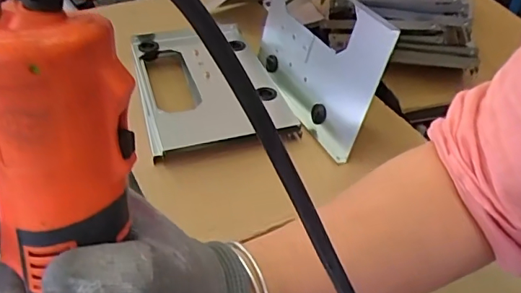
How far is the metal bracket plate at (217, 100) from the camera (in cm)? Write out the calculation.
Edge pixels: (151, 155), (300, 122)
True size ≈ 18.1 cm
Apparent size = √((300 − 151)² + (155 − 122)²) = 153 px
Focal length ≈ 500 px
Depth = focal length × true size / apparent size = 500 × 18.1 / 153 = 59.2 cm
